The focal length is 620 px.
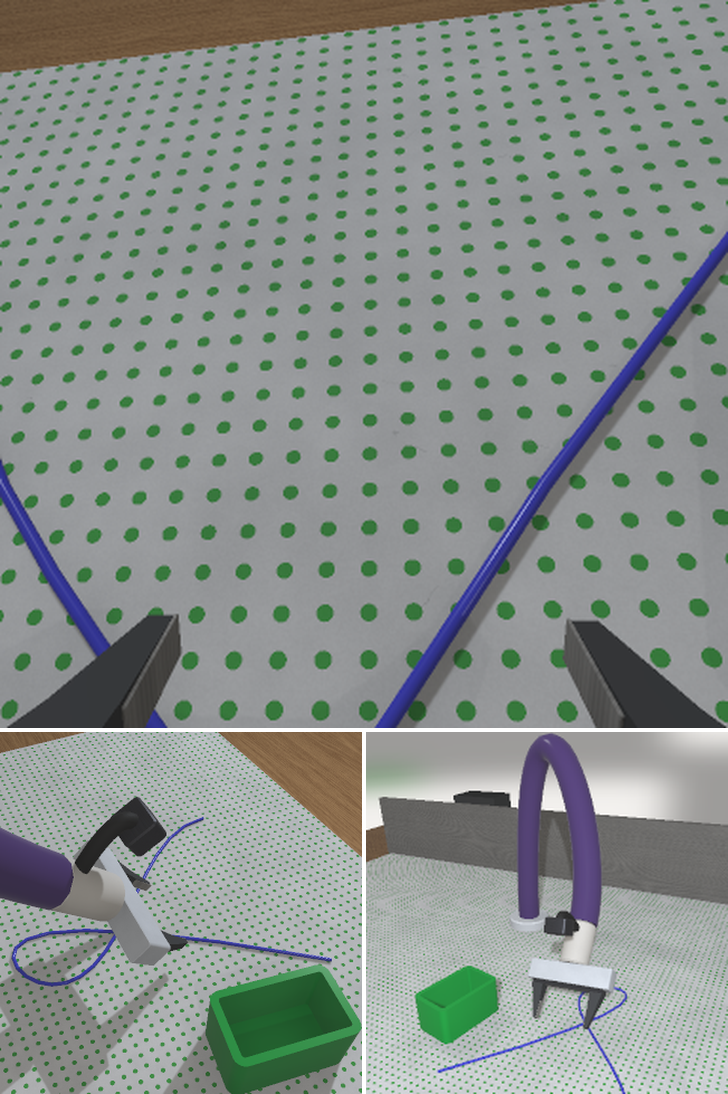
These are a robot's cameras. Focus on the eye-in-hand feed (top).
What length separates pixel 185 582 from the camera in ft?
0.517

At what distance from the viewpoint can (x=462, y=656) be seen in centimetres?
14.0

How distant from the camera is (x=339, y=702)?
0.449 ft

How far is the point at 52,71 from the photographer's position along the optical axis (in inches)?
12.49

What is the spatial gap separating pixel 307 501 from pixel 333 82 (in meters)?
0.196

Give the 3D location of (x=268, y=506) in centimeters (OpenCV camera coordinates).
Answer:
(-2.6, 3.9, 16.8)

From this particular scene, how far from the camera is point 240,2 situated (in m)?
2.346

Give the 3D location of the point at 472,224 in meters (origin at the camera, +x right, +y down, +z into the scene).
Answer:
(0.038, -0.048, 0.222)

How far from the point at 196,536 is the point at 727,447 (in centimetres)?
14.3

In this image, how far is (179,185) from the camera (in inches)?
9.99

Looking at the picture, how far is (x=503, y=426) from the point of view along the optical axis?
17.4cm

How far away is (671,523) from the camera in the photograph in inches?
6.01

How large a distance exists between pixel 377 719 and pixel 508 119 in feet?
0.718

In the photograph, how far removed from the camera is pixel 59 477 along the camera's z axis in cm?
18.0

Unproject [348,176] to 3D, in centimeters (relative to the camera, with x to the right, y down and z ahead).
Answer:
(-0.6, -7.1, 24.5)
